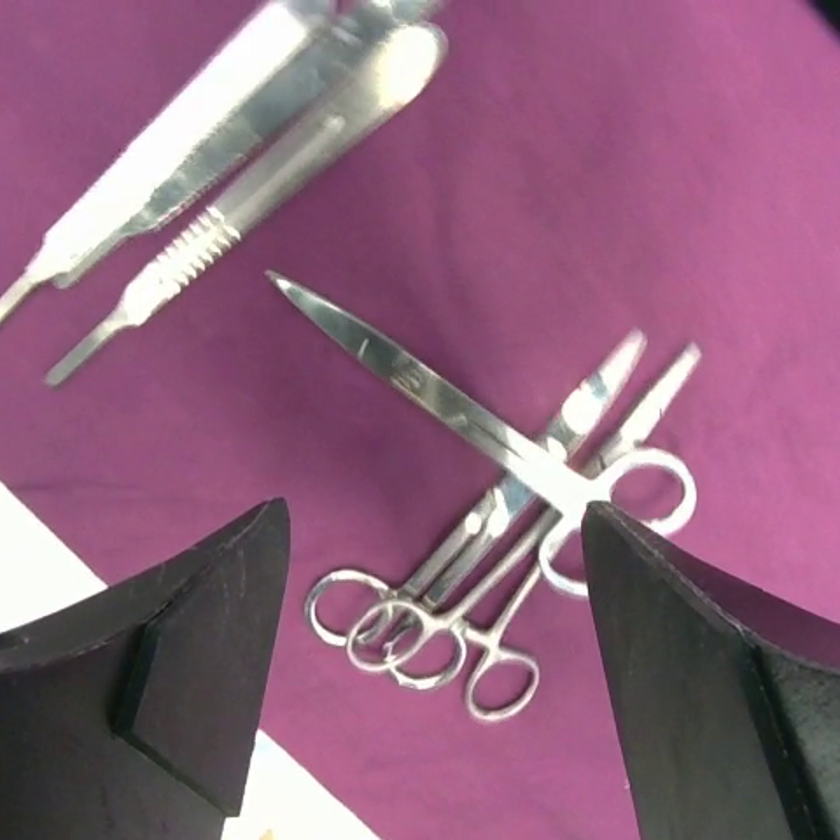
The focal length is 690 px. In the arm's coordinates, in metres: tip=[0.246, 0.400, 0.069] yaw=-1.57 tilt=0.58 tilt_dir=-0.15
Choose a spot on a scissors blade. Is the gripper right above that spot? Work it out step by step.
Scissors blade: pixel (471, 420)
Spot straight below the gripper: (418, 438)
Error right in the picture ~ 0.015 m
Error up in the picture ~ 0.006 m
Picture right, in the arm's axes = (cos(yaw), sin(yaw)) = (cos(-1.57), sin(-1.57)) = (0.001, -1.000)
Picture up, in the arm's axes = (-sin(yaw), cos(yaw)) = (1.000, 0.001)
Move = error right * picture right + error up * picture up = 0.015 * (0.001, -1.000) + 0.006 * (1.000, 0.001) = (0.006, -0.015) m
Target = tip + move = (0.246, 0.400) + (0.006, -0.015) = (0.252, 0.385) m
Length of the move = sqrt(0.006**2 + (-0.015)**2) = 0.016 m
Lined up (within 0.02 m)? 0.016 < 0.02, so yes
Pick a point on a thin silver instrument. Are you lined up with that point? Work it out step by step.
Thin silver instrument: pixel (398, 69)
Spot straight below the gripper: (418, 438)
Error right in the picture ~ -0.004 m
Error up in the picture ~ 0.097 m
Picture right, in the arm's axes = (cos(yaw), sin(yaw)) = (cos(-1.57), sin(-1.57)) = (0.001, -1.000)
Picture up, in the arm's axes = (-sin(yaw), cos(yaw)) = (1.000, 0.001)
Move = error right * picture right + error up * picture up = -0.004 * (0.001, -1.000) + 0.097 * (1.000, 0.001) = (0.097, 0.004) m
Target = tip + move = (0.246, 0.400) + (0.097, 0.004) = (0.343, 0.404) m
Length of the move = sqrt(0.097**2 + 0.004**2) = 0.097 m
Lined up (within 0.02 m)? 0.097 >= 0.02, so no
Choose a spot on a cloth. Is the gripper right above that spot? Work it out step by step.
Cloth: pixel (685, 170)
Spot straight below the gripper: (418, 438)
Error right in the picture ~ 0.071 m
Error up in the picture ~ 0.074 m
Picture right, in the arm's axes = (cos(yaw), sin(yaw)) = (cos(-1.57), sin(-1.57)) = (0.001, -1.000)
Picture up, in the arm's axes = (-sin(yaw), cos(yaw)) = (1.000, 0.001)
Move = error right * picture right + error up * picture up = 0.071 * (0.001, -1.000) + 0.074 * (1.000, 0.001) = (0.074, -0.071) m
Target = tip + move = (0.246, 0.400) + (0.074, -0.071) = (0.320, 0.329) m
Length of the move = sqrt(0.074**2 + (-0.071)**2) = 0.103 m
Lined up (within 0.02 m)? 0.103 >= 0.02, so no
